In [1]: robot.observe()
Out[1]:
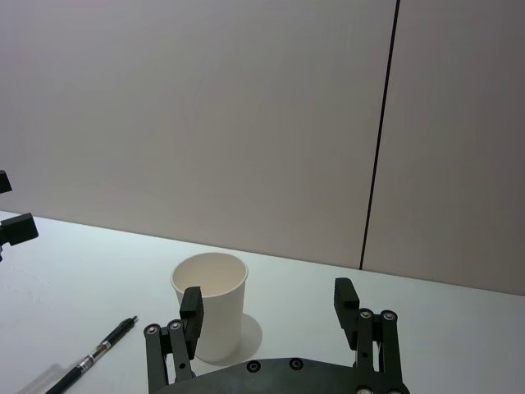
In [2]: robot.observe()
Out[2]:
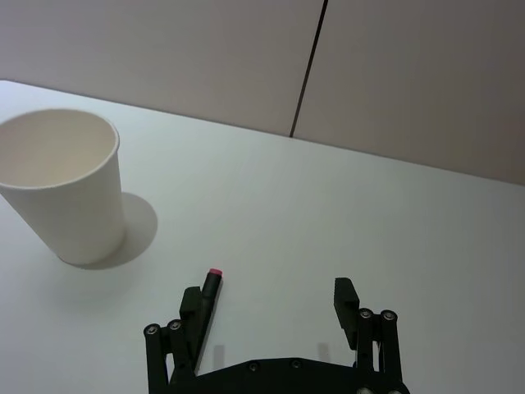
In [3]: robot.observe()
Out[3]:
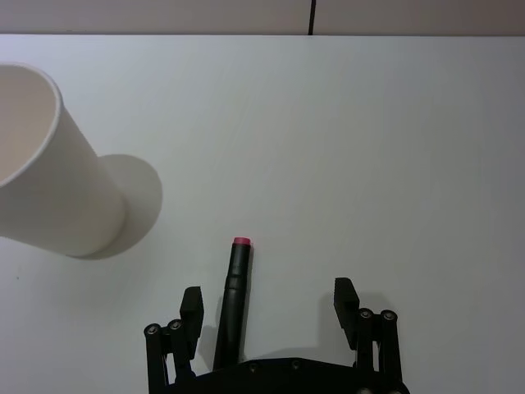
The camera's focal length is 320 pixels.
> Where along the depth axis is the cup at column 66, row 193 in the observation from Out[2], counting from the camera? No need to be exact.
About 9 inches
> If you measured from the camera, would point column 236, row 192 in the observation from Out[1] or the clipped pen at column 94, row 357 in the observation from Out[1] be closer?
The clipped pen at column 94, row 357 in the observation from Out[1]
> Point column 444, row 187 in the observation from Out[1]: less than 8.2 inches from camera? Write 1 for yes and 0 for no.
0
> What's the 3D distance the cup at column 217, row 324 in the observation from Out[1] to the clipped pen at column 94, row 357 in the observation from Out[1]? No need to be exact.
About 7 inches
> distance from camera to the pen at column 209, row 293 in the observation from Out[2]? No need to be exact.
About 12 inches
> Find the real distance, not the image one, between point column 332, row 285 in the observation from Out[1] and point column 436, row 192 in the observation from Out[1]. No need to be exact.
About 9 inches
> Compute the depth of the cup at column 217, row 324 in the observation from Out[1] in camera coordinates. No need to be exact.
About 15 inches
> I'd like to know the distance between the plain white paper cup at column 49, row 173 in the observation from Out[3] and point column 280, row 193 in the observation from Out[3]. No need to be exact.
About 7 inches
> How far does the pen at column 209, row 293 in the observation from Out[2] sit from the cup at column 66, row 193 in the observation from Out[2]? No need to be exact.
About 6 inches
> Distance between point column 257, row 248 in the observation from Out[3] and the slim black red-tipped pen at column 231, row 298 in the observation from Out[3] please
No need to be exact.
About 2 inches
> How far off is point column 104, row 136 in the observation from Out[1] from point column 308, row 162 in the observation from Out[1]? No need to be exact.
About 15 inches
